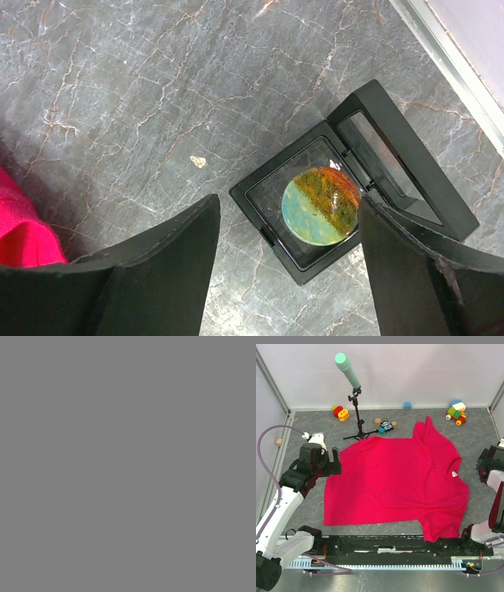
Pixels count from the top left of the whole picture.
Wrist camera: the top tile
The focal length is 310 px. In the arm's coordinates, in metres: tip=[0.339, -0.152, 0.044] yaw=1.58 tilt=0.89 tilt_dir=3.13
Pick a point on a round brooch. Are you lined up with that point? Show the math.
Round brooch: at (321, 204)
Spot straight below the gripper: (288, 195)
Gap right in the picture ≈ 0.018 m
Gap up in the picture ≈ -0.004 m
Picture right, in the arm's axes = (cos(yaw), sin(yaw)) = (cos(1.58), sin(1.58)) = (-0.009, 1.000)
Picture up, in the arm's axes = (-sin(yaw), cos(yaw)) = (-1.000, -0.009)
Move = gap right × picture right + gap up × picture up = 0.018 × (-0.009, 1.000) + (-0.004) × (-1.000, -0.009) = (0.004, 0.018) m
Target = tip + move = (0.339, -0.152) + (0.004, 0.018) = (0.343, -0.134) m
Length of the move = √(0.004² + 0.018²) = 0.018 m
Lined up (within 0.02 m)? 0.018 < 0.02, so yes
